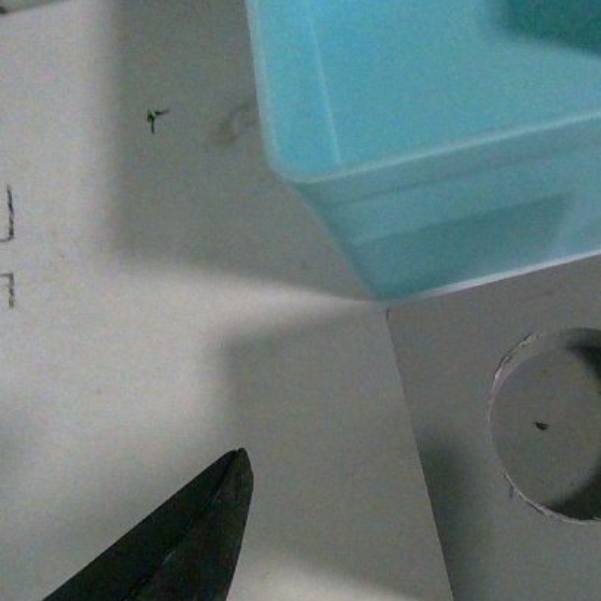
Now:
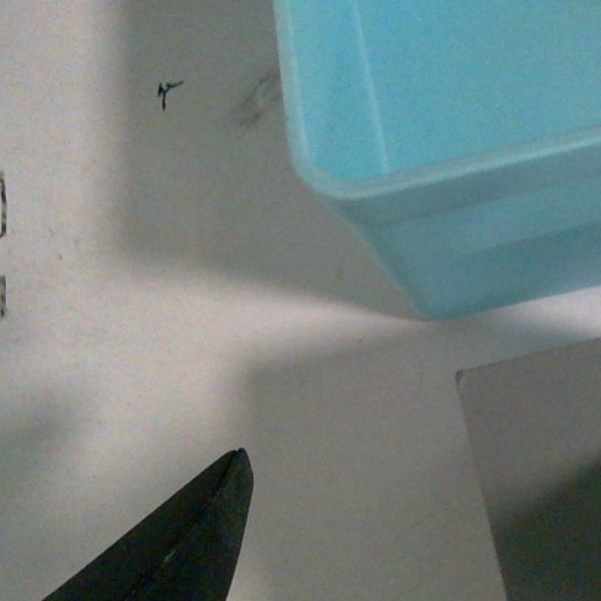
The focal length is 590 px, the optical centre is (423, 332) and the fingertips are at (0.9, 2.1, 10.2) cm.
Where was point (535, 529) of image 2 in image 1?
[442, 419]
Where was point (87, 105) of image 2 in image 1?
[85, 127]
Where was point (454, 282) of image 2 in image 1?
[394, 261]
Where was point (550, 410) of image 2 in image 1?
[452, 333]
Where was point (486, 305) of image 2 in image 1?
[424, 284]
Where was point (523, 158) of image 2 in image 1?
[443, 151]
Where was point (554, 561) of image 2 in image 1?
[456, 440]
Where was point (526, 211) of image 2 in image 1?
[442, 197]
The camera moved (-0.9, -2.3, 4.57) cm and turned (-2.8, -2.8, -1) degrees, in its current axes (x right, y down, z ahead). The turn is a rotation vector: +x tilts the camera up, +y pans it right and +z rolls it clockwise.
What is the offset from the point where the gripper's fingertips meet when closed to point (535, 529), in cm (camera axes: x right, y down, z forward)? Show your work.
Same point in image 1: (442, 419)
Lens distortion: small
Corrected for the turn = (442, 419) rotated by (2.8, 2.8, 1) degrees = (469, 390)
Disparity in y = 390 - 529 = -139 px
Pixels from centre = 390 - 332 = 58 px
Depth = (focal length * move down - pixels from centre * move ahead) / disparity = (590 * (-2.3) - 58 * 4.57) / (-139) = (-1357 - 265.06) / (-139) = -1622.06 / (-139) = 11.7 cm
Right of the camera = (x - centre x) * depth / focal length = (535 - 423) * 11.7 / 590 = 2.2 cm
Down from the camera = (y - centre y) * depth / focal length = (529 - 332) * 11.7 / 590 = 3.9 cm
Offset = (right, down, depth) - fingertips = (2.2, 3.9, 11.7) - (0.9, 2.1, 10.2) = (1.3, 1.8, 1.5) cm
Would closing now pinch that exact spot? no
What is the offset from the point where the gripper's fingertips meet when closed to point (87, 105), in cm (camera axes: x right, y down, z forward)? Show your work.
Same point in image 1: (85, 127)
Lens distortion: small
Corrected for the turn = (85, 127) rotated by (2.8, 2.8, 1) degrees = (120, 94)
Disparity in x = 120 - 87 = 33 px
Pixels from centre = 120 - 423 = -303 px
Depth = (focal length * move right - pixels from centre * move ahead) / disparity = (590 * (-0.9) - (-303) * 4.57) / 33 = (-531 - (-1384.71)) / 33 = 853.71 / 33 = 25.9 cm
Right of the camera: about -14.9 cm
Down from the camera: about -10.1 cm
Offset = (right, down, depth) - fingertips = (-14.9, -10.1, 25.9) - (0.9, 2.1, 10.2) = (-15.8, -12.2, 15.7) cm
Would closing now pinch that exact spot? no
